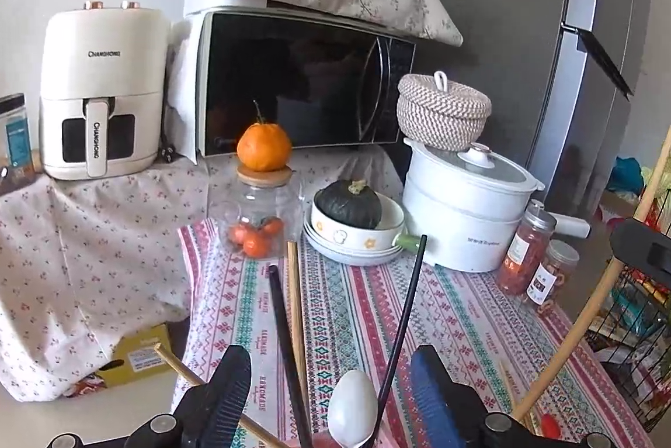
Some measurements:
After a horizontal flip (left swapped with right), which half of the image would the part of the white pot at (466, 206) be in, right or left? Left.
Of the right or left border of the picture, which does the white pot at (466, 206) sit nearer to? Right.
